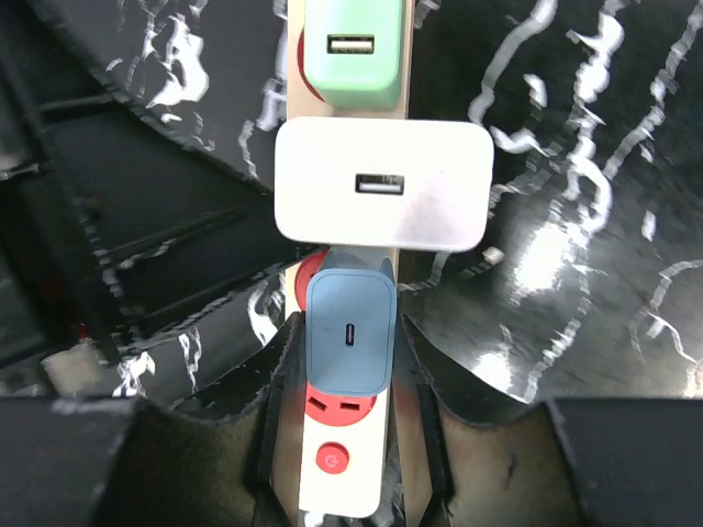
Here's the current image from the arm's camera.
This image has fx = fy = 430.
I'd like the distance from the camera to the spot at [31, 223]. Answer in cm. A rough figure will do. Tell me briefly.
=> The distance between the lens and the spot at [31, 223] is 9 centimeters.
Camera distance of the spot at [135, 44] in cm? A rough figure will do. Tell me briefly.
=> The spot at [135, 44] sits 22 centimeters from the camera.
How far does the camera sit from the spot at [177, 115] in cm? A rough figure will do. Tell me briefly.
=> The distance between the lens and the spot at [177, 115] is 22 centimeters.
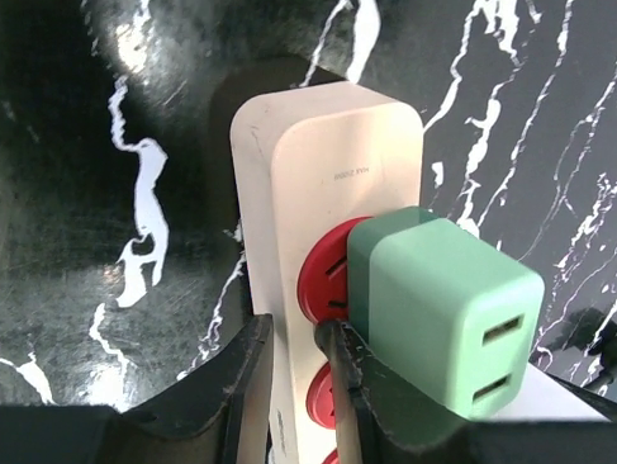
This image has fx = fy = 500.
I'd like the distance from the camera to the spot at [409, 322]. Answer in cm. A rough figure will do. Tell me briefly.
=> The distance between the lens and the spot at [409, 322] is 12 centimeters.
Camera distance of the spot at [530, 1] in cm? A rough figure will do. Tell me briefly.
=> The spot at [530, 1] sits 17 centimeters from the camera.
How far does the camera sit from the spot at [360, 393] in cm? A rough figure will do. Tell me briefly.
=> The distance between the lens and the spot at [360, 393] is 9 centimeters.
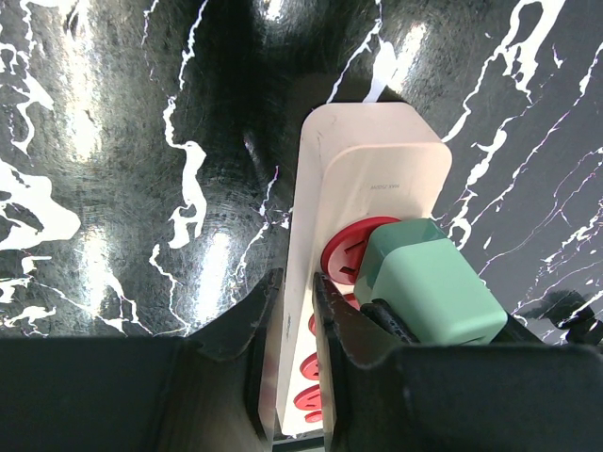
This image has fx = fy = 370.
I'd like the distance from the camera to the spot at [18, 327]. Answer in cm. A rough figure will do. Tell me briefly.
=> The distance between the lens and the spot at [18, 327] is 17 centimeters.
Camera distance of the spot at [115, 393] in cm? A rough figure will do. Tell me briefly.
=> The spot at [115, 393] sits 3 centimeters from the camera.
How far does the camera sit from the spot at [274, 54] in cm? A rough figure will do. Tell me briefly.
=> The distance between the lens and the spot at [274, 54] is 11 centimeters.
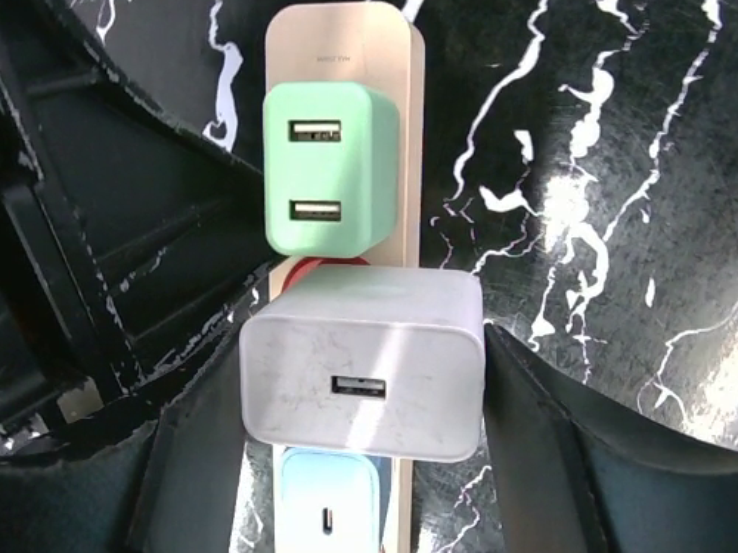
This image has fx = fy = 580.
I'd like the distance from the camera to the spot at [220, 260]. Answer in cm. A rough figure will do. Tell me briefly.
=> The distance between the lens and the spot at [220, 260] is 15 centimeters.
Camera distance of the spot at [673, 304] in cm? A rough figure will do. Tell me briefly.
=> The spot at [673, 304] sits 20 centimeters from the camera.
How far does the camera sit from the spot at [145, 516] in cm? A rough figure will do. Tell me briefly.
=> The distance between the lens and the spot at [145, 516] is 8 centimeters.
